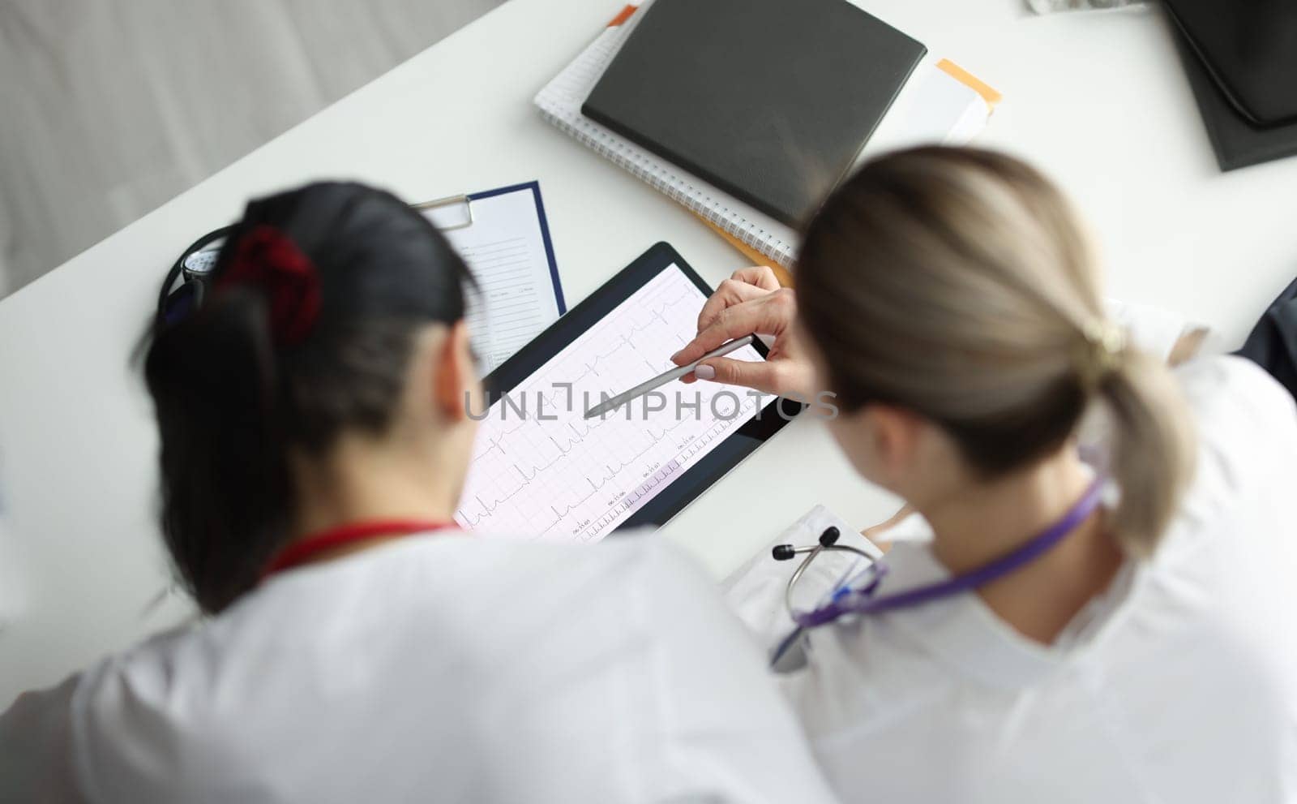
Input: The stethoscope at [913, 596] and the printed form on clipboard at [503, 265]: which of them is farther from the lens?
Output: printed form on clipboard
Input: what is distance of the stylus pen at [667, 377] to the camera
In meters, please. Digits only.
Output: 0.850
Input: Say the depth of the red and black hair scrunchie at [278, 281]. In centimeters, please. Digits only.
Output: 57.2
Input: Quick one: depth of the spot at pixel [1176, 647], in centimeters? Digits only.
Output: 61.2
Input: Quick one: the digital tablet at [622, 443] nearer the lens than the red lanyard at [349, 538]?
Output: no
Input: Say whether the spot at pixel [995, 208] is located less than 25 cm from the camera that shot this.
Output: no
